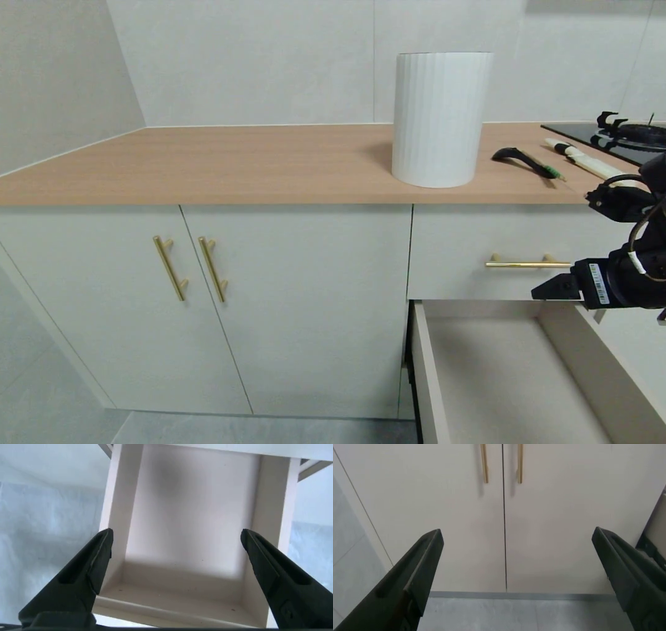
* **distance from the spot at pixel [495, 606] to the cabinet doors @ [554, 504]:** 19.7 inches
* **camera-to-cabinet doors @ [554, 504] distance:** 20.2 inches
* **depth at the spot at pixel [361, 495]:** 20.7 inches
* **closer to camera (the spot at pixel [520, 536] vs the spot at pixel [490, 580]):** the spot at pixel [520, 536]
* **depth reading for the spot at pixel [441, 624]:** 30.8 inches
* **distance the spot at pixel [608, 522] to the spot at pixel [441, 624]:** 26.6 inches
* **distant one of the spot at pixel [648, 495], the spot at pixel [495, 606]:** the spot at pixel [495, 606]
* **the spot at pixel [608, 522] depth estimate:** 21.2 inches
